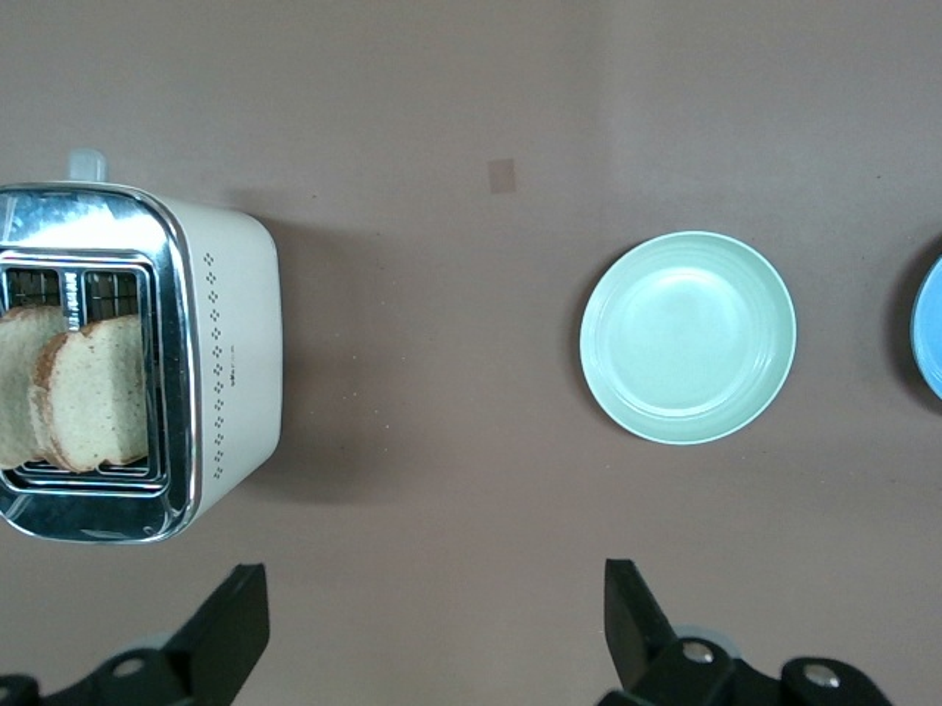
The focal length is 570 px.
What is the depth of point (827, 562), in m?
0.580
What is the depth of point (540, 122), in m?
0.519
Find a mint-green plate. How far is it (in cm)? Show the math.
Pixel: (688, 334)
Edge pixels: (580, 337), (795, 337)
Size in the image = 795 - 580 = 215 px
True size ~ 19.9 cm
Depth = focal length * true size / size in the image = 570 * 19.9 / 215 = 52.8 cm
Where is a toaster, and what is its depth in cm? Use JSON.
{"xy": [99, 250], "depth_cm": 36.4}
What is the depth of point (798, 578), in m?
0.583
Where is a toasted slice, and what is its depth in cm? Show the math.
Pixel: (86, 393)
Edge pixels: (83, 328), (92, 469)
Size in the image = sqrt((92 - 83)**2 + (469 - 328)**2) = 141 px
True size ~ 9.3 cm
Depth = focal length * true size / size in the image = 570 * 9.3 / 141 = 37.6 cm
